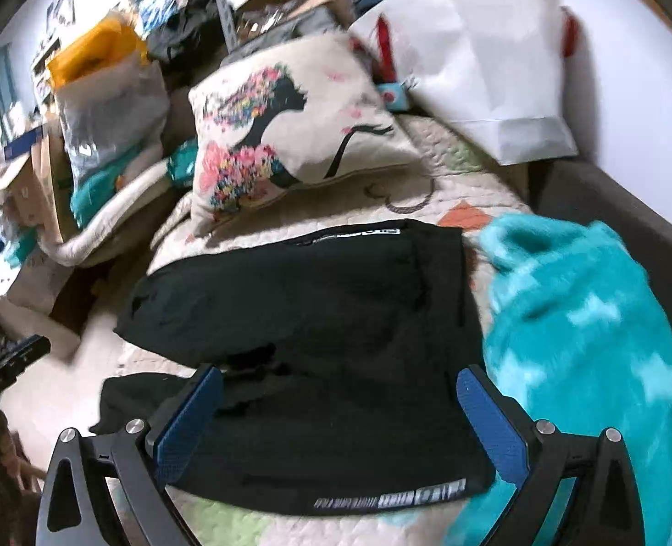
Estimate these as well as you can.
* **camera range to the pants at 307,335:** 28.9 cm.
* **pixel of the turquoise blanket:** 579,335
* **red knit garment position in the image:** Not in frame.
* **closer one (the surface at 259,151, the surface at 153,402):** The surface at 153,402.
